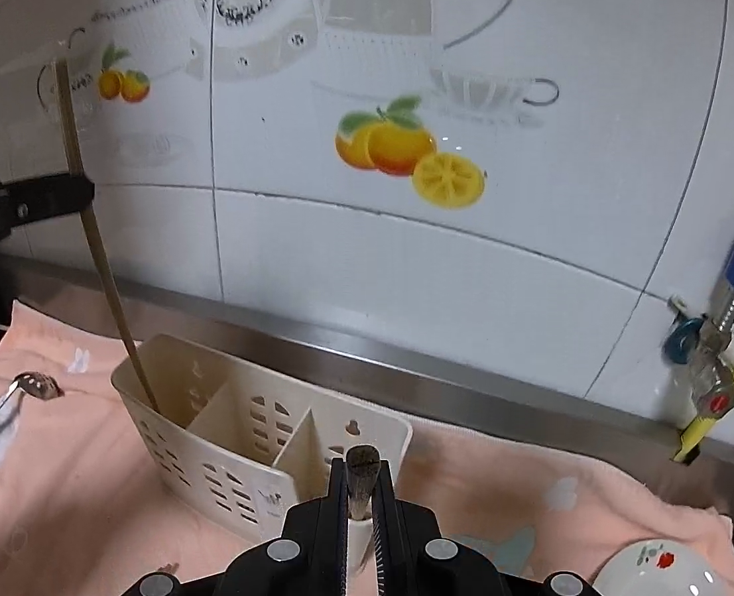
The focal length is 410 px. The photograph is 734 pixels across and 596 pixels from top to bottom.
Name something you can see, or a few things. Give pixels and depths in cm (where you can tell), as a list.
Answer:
- caddy (223, 449)
- soft pink towel (91, 549): 23.7 cm
- slotted spoon (36, 385): 34.3 cm

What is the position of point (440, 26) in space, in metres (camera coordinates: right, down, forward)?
(0.044, -0.165, 0.202)

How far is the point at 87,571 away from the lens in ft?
0.72

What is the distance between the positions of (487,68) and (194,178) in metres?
0.23

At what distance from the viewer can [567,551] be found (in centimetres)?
28.6

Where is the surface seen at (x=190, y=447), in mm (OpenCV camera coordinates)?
(-105, 85, 214)

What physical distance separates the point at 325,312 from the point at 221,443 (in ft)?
0.44

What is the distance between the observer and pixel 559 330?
28.2cm

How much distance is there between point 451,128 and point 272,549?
0.784 ft

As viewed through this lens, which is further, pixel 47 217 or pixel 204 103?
pixel 204 103

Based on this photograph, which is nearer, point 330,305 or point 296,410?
point 296,410

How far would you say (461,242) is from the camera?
272mm

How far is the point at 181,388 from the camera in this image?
0.29 m

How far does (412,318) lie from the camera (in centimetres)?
31.4

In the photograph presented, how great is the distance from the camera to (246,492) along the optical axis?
220 mm

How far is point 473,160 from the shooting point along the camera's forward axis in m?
0.24

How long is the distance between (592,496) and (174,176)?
1.511 feet

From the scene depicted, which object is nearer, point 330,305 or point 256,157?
point 256,157
